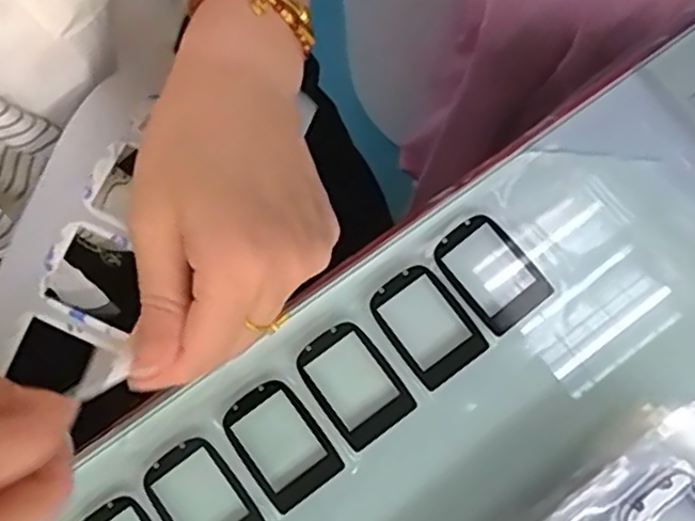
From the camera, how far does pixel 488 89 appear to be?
2.079ft

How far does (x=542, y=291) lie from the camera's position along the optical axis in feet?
1.10

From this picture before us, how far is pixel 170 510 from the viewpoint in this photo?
1.010ft

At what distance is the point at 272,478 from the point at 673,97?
268 millimetres

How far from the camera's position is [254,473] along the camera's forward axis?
31.2cm

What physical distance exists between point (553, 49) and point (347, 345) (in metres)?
0.38

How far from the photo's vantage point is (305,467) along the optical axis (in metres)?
0.32

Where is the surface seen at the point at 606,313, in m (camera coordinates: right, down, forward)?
(0.120, 0.024, 0.336)

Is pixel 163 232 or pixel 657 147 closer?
pixel 163 232

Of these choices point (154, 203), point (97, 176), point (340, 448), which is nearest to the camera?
point (154, 203)

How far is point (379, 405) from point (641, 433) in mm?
107

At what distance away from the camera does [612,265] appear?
13.40 inches

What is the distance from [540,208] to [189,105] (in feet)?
0.57

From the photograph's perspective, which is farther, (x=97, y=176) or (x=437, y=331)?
(x=437, y=331)

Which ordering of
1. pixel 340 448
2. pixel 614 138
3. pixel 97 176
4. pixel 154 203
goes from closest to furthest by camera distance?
pixel 154 203 < pixel 97 176 < pixel 340 448 < pixel 614 138

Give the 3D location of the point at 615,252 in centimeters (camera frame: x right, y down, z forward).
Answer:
(12.6, -0.4, 34.2)

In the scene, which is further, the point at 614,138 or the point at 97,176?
the point at 614,138

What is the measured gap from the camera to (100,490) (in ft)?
1.01

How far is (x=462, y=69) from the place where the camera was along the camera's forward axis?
685 millimetres

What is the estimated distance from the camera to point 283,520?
12.17 inches

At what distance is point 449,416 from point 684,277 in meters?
0.13

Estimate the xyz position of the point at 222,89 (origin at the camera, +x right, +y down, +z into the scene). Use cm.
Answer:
(-4.5, -6.2, 25.8)

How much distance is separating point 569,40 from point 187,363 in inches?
17.85
